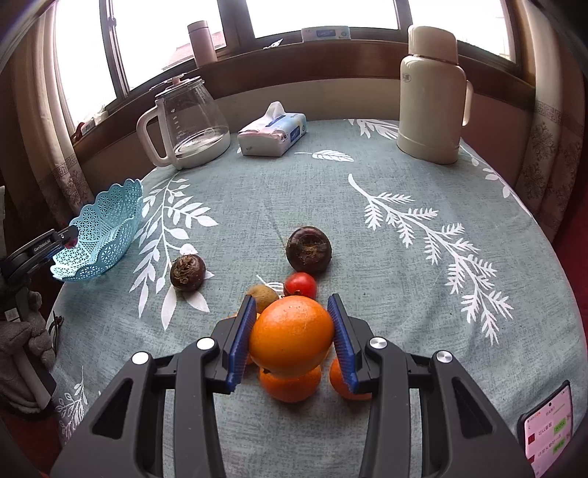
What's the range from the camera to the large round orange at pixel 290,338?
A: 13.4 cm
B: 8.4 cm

B

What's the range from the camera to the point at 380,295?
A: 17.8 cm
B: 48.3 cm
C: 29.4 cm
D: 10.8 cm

A

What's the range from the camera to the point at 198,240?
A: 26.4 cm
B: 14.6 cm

A

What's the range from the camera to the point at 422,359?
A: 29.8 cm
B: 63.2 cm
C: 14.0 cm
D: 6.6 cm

D

